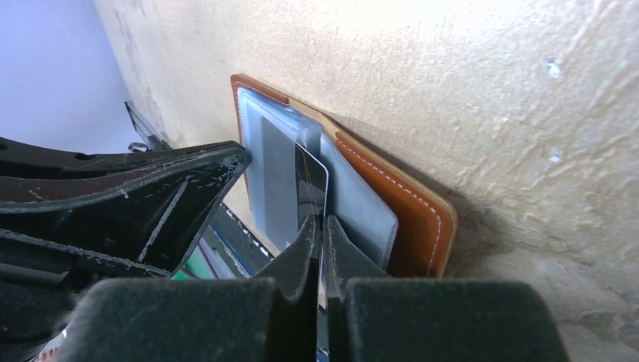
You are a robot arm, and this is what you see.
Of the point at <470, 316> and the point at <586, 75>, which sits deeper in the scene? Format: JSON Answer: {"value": "point at <586, 75>"}
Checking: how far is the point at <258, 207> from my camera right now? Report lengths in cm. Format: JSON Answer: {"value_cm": 21.4}
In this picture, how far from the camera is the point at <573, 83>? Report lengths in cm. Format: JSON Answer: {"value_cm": 6.6}
